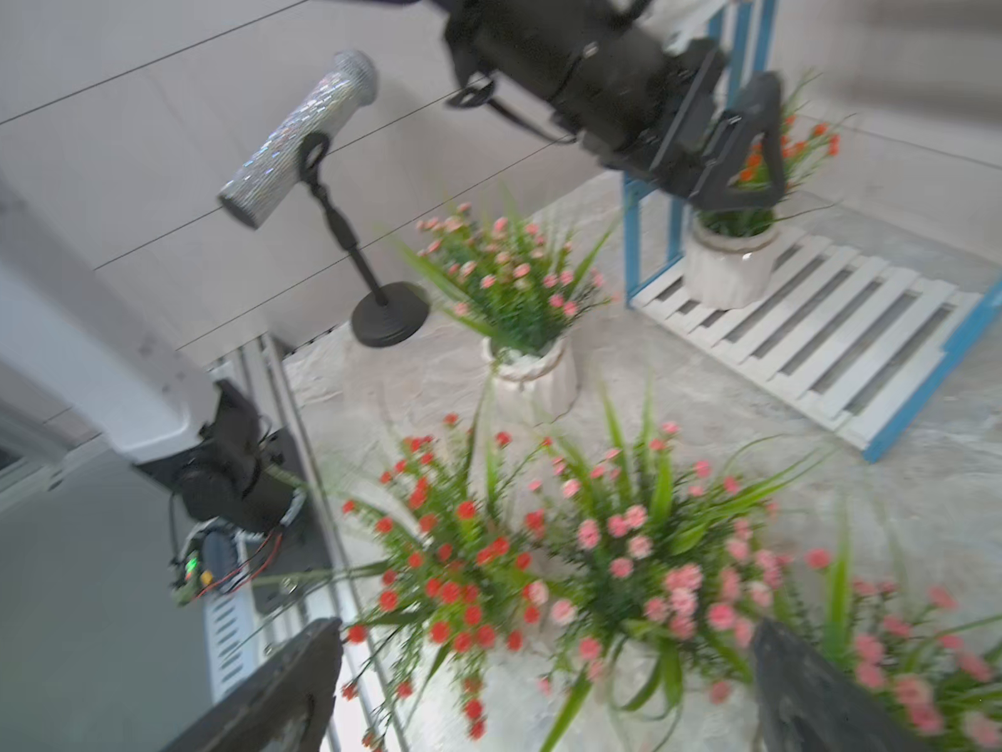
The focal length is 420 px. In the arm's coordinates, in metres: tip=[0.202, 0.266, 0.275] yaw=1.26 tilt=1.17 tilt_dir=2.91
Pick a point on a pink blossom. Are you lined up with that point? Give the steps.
Pink blossom: pixel (619, 568)
Spot straight below the gripper: (617, 733)
Gap right in the image ≈ 0.015 m
Gap up in the image ≈ 0.054 m
Image right, in the arm's axes = (cos(yaw), sin(yaw)) = (cos(1.26), sin(1.26)) = (0.306, 0.952)
Image up, in the arm's axes = (-sin(yaw), cos(yaw)) = (-0.952, 0.306)
Move = gap right × image right + gap up × image up = 0.015 × (0.306, 0.952) + 0.054 × (-0.952, 0.306) = (-0.047, 0.031) m
Target = tip + move = (0.202, 0.266) + (-0.047, 0.031) = (0.155, 0.297) m
Length of the move = √((-0.047)² + 0.031²) = 0.056 m
Lined up (within 0.02 m)? 0.056 ≥ 0.02, so no
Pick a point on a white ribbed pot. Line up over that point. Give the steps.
White ribbed pot: pixel (728, 264)
Spot straight below the gripper: (617, 733)
Gap right in the image ≈ 0.155 m
Gap up in the image ≈ 0.360 m
Image right, in the arm's axes = (cos(yaw), sin(yaw)) = (cos(1.26), sin(1.26)) = (0.306, 0.952)
Image up, in the arm's axes = (-sin(yaw), cos(yaw)) = (-0.952, 0.306)
Move = gap right × image right + gap up × image up = 0.155 × (0.306, 0.952) + 0.360 × (-0.952, 0.306) = (-0.295, 0.258) m
Target = tip + move = (0.202, 0.266) + (-0.295, 0.258) = (-0.093, 0.524) m
Length of the move = √((-0.295)² + 0.258²) = 0.392 m
Already lined up (within 0.02 m)? 0.392 ≥ 0.02, so no
